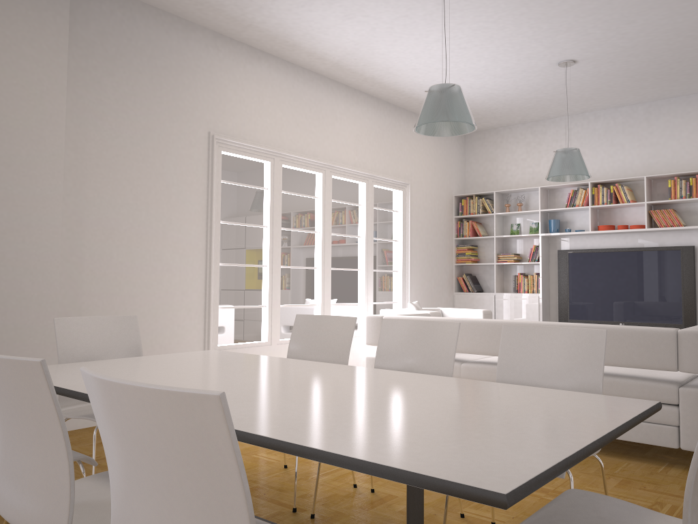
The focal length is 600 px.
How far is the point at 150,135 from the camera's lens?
16.9 feet

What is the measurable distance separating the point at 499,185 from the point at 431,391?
23.9ft

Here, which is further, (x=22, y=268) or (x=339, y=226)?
(x=339, y=226)

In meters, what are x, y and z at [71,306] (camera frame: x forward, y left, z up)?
(4.58, 2.11, -0.43)

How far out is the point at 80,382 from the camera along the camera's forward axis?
92.3 inches

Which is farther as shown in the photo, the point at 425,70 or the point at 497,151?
the point at 497,151

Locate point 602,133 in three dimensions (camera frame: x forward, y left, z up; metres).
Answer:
(8.16, -3.42, 1.56)

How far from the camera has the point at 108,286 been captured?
15.8ft

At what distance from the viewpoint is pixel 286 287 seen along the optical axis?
642 centimetres

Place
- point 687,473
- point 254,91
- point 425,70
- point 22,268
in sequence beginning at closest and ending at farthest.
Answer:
point 687,473 < point 22,268 < point 254,91 < point 425,70

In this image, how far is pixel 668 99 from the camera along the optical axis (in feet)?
25.1

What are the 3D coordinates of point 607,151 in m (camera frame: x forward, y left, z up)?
(8.10, -3.47, 1.31)

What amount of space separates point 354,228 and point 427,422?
569 centimetres

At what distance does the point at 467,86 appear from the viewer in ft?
23.8

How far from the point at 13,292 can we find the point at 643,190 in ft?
23.3

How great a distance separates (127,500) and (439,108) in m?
3.53

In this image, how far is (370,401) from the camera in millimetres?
2002

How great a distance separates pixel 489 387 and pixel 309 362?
3.34 feet

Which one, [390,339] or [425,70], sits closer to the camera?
[390,339]

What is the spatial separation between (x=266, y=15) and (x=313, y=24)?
0.44 metres

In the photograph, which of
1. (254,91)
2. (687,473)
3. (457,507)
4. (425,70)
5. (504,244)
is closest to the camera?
(457,507)

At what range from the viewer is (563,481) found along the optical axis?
3.45m

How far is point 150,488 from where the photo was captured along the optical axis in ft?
3.87
